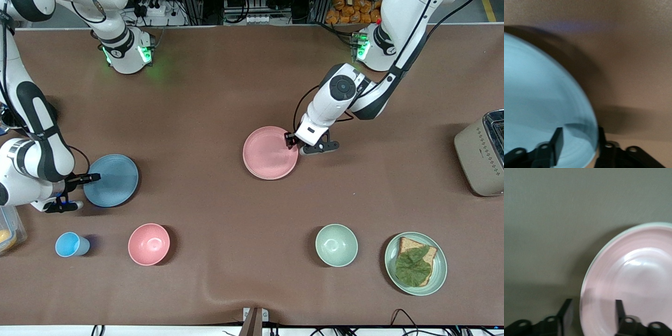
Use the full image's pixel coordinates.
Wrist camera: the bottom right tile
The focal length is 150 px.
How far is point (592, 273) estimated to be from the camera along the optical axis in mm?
176

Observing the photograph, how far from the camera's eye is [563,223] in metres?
0.190

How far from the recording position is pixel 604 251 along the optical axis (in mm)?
169

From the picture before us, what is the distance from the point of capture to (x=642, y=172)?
0.192 metres

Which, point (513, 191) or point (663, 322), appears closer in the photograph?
point (513, 191)

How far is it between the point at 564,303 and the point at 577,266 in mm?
61

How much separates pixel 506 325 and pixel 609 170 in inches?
9.23

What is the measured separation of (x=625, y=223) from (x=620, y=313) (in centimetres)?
11.8

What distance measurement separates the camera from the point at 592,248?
0.198 metres

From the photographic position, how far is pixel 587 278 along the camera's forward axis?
0.173m

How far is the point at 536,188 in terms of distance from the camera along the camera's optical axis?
182mm

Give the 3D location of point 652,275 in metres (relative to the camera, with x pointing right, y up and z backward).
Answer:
(0.087, -0.033, -0.198)

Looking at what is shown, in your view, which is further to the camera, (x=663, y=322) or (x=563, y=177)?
(x=663, y=322)

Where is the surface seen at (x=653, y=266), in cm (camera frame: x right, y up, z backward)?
(8.8, -2.0, -19.6)

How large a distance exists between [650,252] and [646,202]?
0.068m

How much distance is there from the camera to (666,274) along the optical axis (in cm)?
20.0
